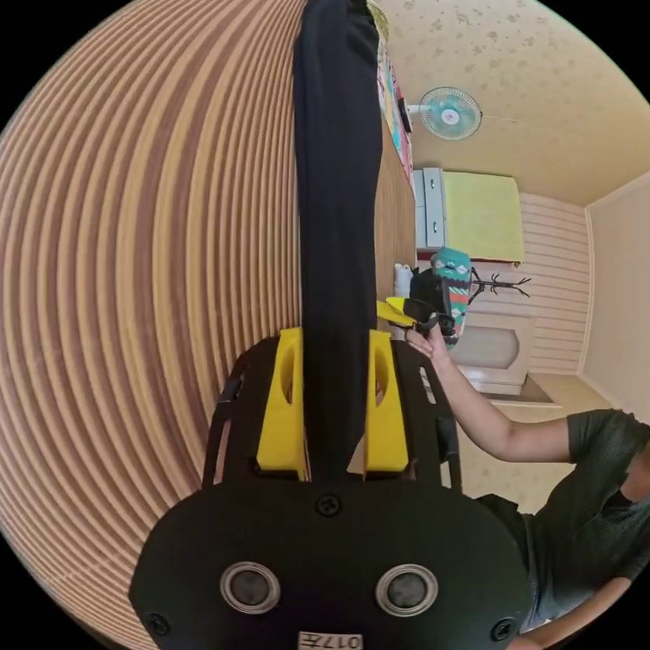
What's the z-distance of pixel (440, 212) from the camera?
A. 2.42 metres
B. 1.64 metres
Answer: B.
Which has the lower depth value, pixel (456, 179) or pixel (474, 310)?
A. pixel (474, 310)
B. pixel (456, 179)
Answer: B.
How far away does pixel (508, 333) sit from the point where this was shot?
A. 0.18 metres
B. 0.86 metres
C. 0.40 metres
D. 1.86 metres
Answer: D.
